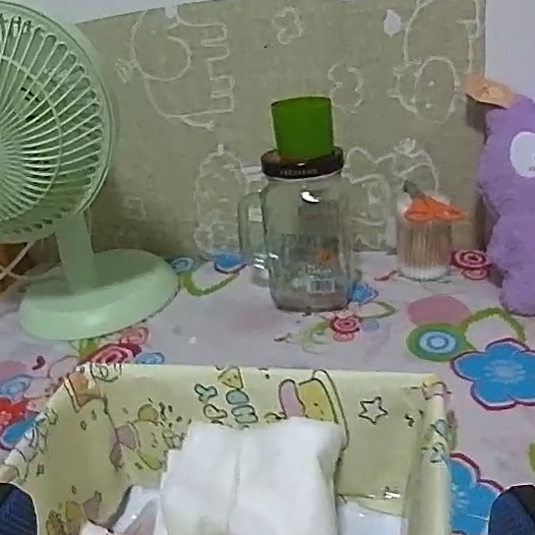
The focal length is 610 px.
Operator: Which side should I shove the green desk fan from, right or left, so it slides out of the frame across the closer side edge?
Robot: right
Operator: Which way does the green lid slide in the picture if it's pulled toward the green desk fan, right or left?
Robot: left
